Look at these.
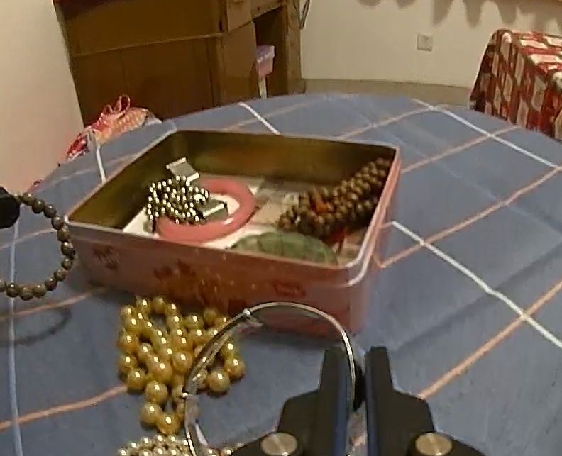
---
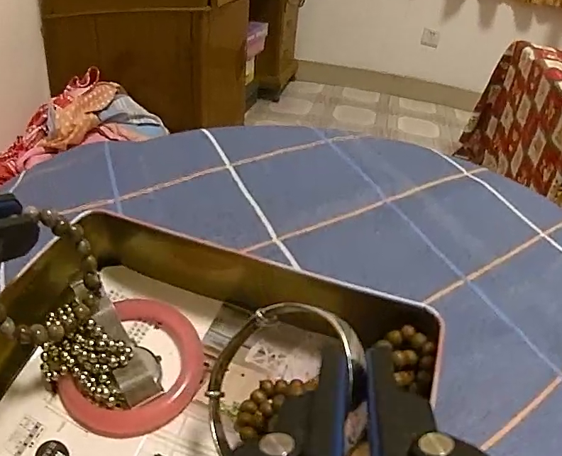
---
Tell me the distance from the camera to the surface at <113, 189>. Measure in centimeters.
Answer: 31.8
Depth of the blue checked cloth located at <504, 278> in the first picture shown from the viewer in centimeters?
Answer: 24.7
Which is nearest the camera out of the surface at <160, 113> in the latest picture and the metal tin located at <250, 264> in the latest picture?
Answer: metal tin located at <250, 264> in the latest picture
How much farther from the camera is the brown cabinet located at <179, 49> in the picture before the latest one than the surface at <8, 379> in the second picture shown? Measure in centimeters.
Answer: 105.1
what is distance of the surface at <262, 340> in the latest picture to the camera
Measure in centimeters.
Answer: 22.2
